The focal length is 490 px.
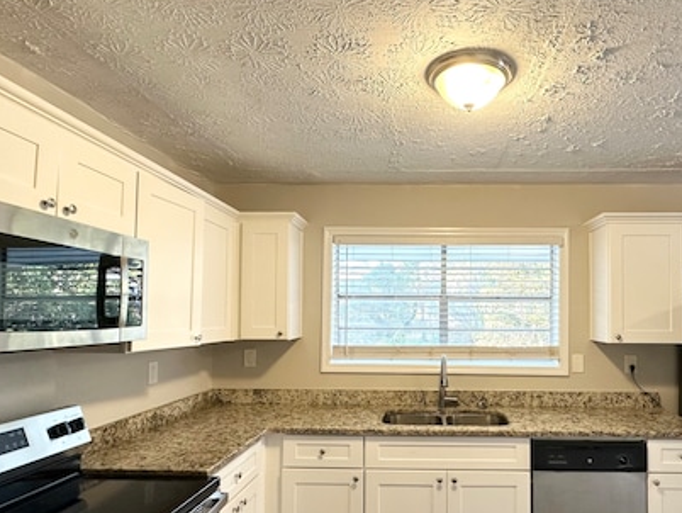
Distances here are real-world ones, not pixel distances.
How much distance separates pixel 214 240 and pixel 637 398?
2781 millimetres

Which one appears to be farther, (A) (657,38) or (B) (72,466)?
(B) (72,466)

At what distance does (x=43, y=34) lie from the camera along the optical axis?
6.03 ft

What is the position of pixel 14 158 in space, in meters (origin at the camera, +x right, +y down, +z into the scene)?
(-0.86, -0.25, 1.52)

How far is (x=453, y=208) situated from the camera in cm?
332

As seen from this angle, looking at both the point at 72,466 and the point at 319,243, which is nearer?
the point at 72,466

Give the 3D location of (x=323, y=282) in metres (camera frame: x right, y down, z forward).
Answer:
(-0.10, 0.19, 3.43)

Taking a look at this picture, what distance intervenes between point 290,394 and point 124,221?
1.76 m

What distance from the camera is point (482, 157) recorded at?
275 cm

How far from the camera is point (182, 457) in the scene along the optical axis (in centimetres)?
211

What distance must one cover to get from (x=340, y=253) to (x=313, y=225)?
269 mm

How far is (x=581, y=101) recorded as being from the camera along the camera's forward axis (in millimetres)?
1987

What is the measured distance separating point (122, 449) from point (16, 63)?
5.20ft

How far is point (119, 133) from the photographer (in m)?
2.65

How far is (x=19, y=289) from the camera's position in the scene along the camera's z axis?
142cm

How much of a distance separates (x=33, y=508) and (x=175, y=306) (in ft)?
3.07

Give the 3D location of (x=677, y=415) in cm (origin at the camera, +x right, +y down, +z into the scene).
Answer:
(215, 101, 278)

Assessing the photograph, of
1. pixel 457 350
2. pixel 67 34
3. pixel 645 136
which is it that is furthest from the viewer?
pixel 457 350

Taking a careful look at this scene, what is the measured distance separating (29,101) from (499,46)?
141 cm

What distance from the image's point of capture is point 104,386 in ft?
7.80

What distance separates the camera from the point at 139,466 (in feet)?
6.65

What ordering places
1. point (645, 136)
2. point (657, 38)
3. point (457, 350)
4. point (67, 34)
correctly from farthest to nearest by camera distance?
point (457, 350)
point (645, 136)
point (67, 34)
point (657, 38)

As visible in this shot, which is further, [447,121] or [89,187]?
[447,121]
